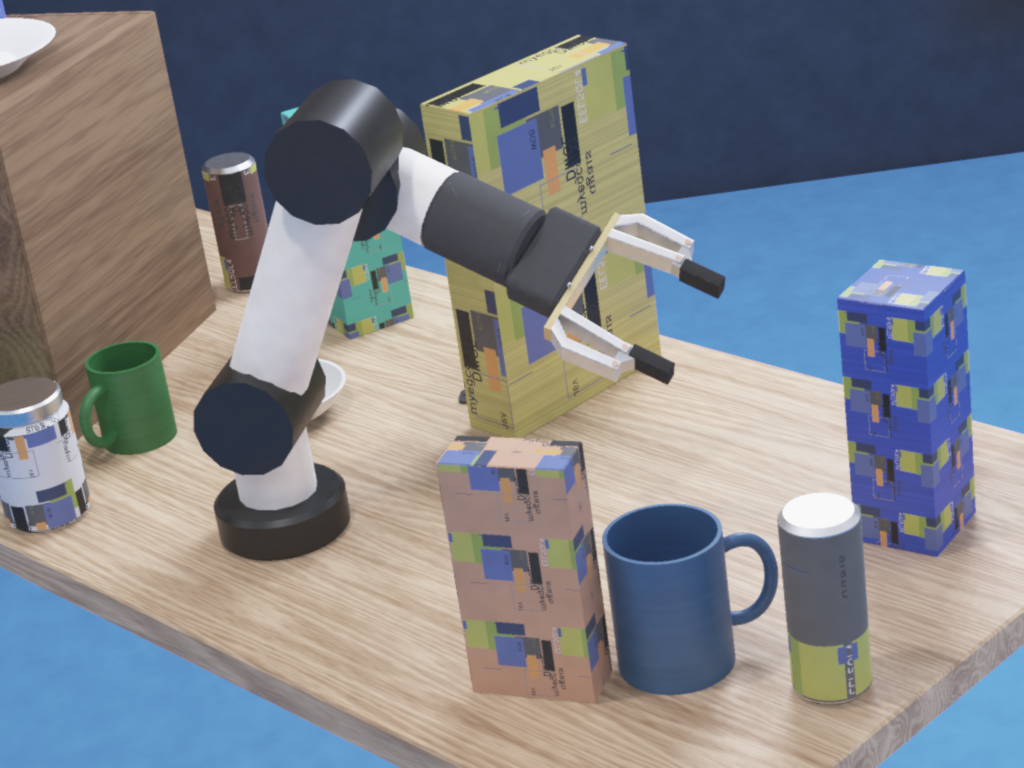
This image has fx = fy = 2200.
**Next: overall length of the can at (825, 598). Measure in feet. Leave out the unit.**
0.5

**Would you mind estimating how wide the box at (526, 567) is (feet)? Leave out the unit.**
0.3

**Which sits in front relative to the camera, the mug at (128, 399) or the box at (526, 567)?**
box

**Give me the direct distance from the can at (825, 598) to the mug at (128, 399). Measure in feet. Leave out the unit.**
2.4

